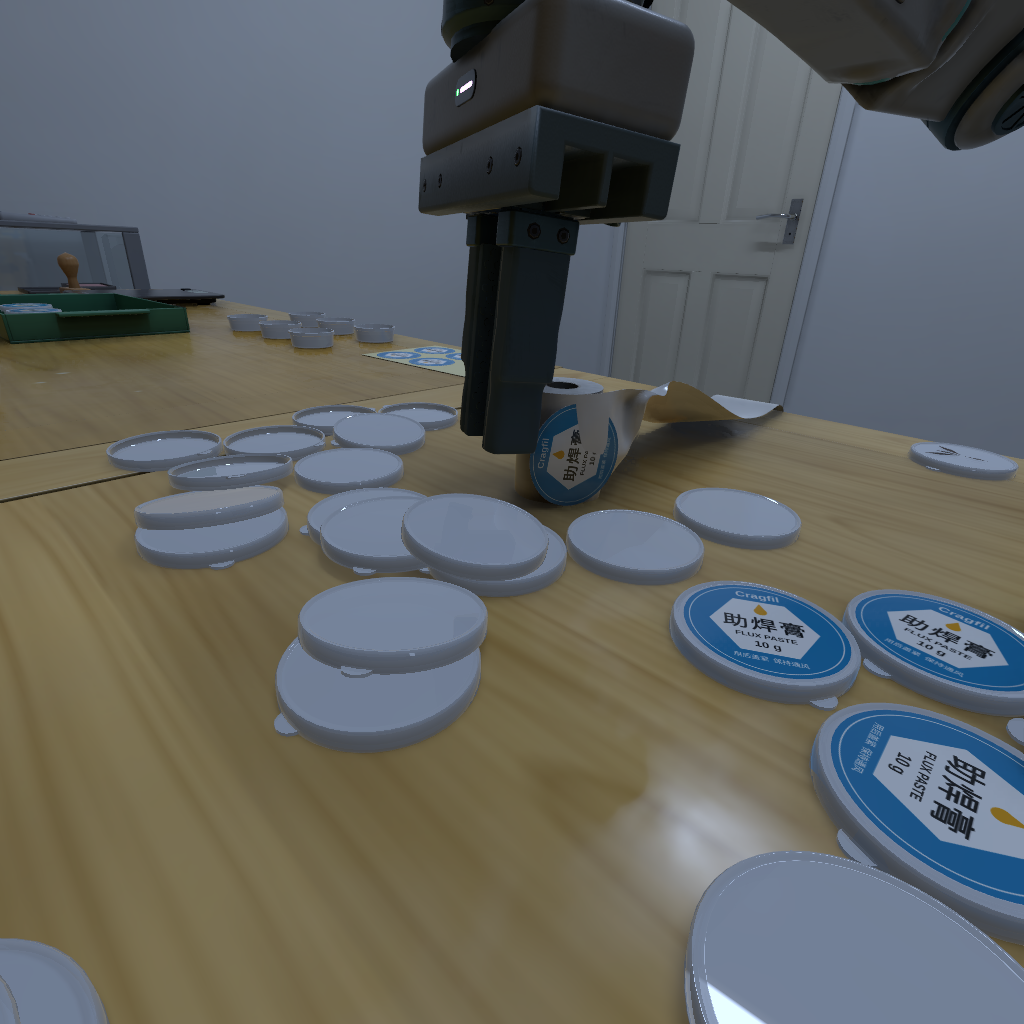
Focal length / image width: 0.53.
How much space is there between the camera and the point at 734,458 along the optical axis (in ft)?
1.118

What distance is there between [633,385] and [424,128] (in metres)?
0.338

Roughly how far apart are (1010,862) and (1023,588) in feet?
0.488

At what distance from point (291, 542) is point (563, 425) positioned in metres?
0.123

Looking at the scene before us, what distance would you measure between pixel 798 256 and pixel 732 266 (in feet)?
0.821

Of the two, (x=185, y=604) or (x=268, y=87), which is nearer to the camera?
(x=185, y=604)

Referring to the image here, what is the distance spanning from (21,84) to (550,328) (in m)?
2.011

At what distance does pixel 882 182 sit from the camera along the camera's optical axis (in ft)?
6.181

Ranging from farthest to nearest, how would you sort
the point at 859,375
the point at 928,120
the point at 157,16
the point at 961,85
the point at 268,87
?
the point at 859,375
the point at 268,87
the point at 157,16
the point at 928,120
the point at 961,85

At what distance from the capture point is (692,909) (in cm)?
10.3

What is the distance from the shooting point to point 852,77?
0.312 meters

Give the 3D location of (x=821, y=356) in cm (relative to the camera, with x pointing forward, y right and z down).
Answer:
(215.0, 117.4, -59.0)

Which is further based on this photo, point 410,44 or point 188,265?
point 410,44

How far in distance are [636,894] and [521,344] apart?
16.3 cm

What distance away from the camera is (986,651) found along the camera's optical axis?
0.166 m

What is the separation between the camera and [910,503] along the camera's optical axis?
0.938 feet

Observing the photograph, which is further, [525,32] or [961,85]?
[961,85]

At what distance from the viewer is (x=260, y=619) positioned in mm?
177

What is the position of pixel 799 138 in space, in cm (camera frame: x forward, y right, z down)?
(201.0, 101.9, -132.4)

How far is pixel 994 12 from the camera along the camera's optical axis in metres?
0.295

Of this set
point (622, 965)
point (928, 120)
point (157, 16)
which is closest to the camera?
point (622, 965)

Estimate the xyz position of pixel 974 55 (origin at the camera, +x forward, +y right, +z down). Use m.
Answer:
(0.319, 0.260, -0.257)

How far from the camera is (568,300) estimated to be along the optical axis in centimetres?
286.6
